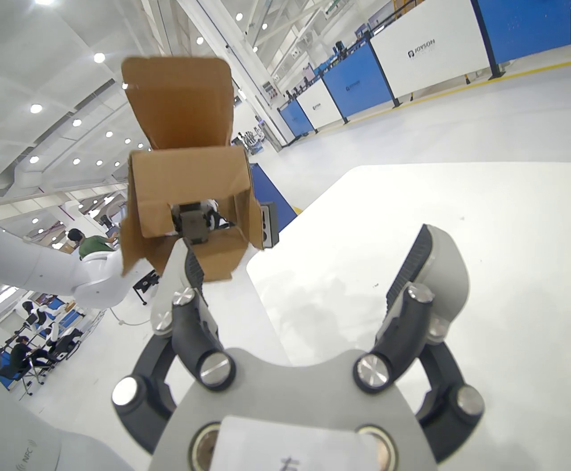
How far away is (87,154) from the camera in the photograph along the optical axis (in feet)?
16.875

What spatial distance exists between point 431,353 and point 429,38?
369.4 cm

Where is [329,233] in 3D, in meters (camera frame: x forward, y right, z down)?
(0.619, 0.113, 0.020)

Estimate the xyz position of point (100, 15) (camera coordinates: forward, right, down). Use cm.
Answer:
(307.1, -324.8, -356.0)

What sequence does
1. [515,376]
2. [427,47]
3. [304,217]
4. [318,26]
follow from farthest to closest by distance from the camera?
[318,26]
[427,47]
[304,217]
[515,376]

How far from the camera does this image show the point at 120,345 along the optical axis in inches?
108.08

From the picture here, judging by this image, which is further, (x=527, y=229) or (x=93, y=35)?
(x=93, y=35)

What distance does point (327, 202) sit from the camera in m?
0.776

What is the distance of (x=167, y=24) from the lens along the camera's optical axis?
4038 millimetres

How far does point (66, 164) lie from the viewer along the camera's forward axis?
490.6cm

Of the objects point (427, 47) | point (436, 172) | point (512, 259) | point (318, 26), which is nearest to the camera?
point (512, 259)

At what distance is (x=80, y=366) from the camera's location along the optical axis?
2.928m

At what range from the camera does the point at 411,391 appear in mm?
251

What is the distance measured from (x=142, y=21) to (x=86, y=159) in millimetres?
3649

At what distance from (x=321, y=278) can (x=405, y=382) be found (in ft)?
0.837

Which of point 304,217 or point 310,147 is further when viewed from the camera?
point 310,147

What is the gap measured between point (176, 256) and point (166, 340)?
0.135ft

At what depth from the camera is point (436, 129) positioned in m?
2.149

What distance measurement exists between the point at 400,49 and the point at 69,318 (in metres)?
7.574

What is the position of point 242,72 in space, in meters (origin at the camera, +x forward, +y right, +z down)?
(4.258, -1.010, -3.171)

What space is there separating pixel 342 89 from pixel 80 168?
680.4 cm

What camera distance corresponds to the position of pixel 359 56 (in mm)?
3387

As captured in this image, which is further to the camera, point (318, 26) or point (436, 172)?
point (318, 26)
